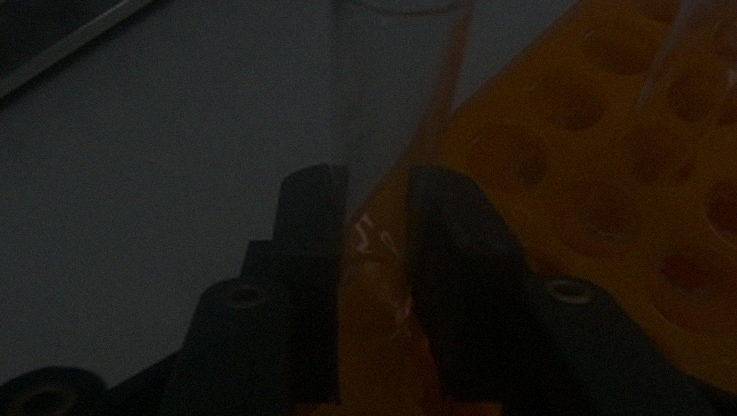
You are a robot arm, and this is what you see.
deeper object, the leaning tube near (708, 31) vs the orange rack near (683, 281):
the orange rack
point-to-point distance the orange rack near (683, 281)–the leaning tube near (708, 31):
2 in
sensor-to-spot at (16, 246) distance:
7 in
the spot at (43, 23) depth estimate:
8 in
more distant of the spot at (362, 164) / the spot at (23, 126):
the spot at (23, 126)
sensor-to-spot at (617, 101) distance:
5 in
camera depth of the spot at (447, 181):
4 in
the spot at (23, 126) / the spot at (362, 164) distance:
7 in
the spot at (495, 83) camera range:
5 in
